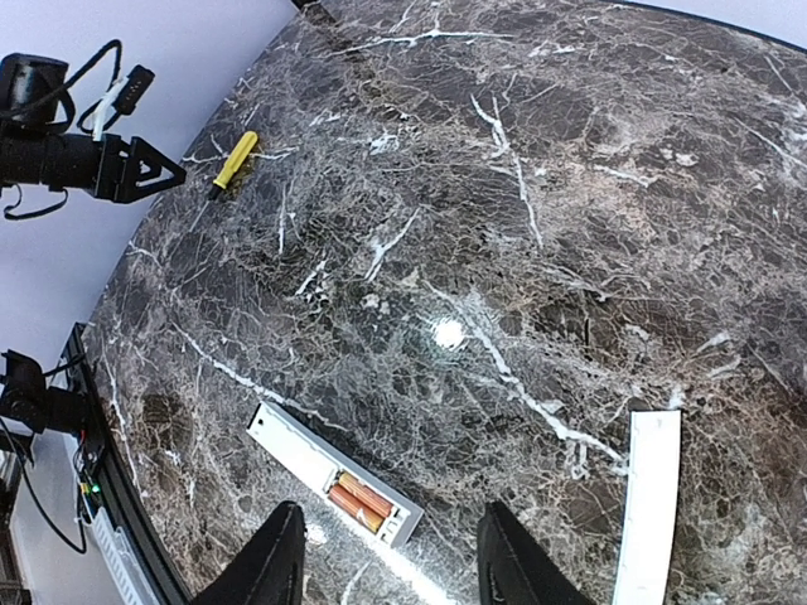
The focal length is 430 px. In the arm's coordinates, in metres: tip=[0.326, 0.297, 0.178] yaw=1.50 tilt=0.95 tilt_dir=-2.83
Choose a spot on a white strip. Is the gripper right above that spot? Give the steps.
White strip: at (648, 528)
Where the gripper would land: (526, 493)
Error right in the picture ≈ 0.071 m
Error up in the picture ≈ -0.027 m
Picture right, in the arm's axes = (cos(yaw), sin(yaw)) = (cos(1.50), sin(1.50)) = (0.071, 0.997)
Picture up, in the arm's axes = (-sin(yaw), cos(yaw)) = (-0.997, 0.071)
Move = error right × picture right + error up × picture up = 0.071 × (0.071, 0.997) + (-0.027) × (-0.997, 0.071) = (0.032, 0.069) m
New position = tip + move = (0.326, 0.297) + (0.032, 0.069) = (0.358, 0.366) m
Distance to move = √(0.032² + 0.069²) = 0.076 m
Lined up (within 0.02 m)? 0.076 ≥ 0.02, so no
